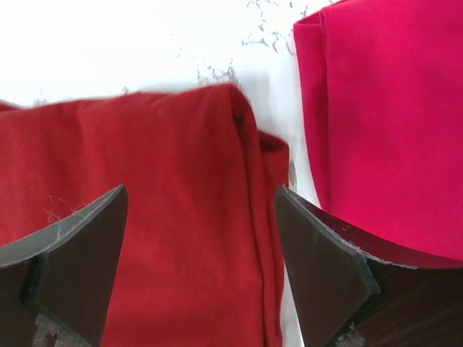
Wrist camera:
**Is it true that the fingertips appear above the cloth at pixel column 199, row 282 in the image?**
yes

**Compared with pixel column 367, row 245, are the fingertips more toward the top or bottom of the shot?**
top

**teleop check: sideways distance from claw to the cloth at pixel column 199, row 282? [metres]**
left by 0.001

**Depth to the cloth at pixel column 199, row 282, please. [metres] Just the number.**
0.188

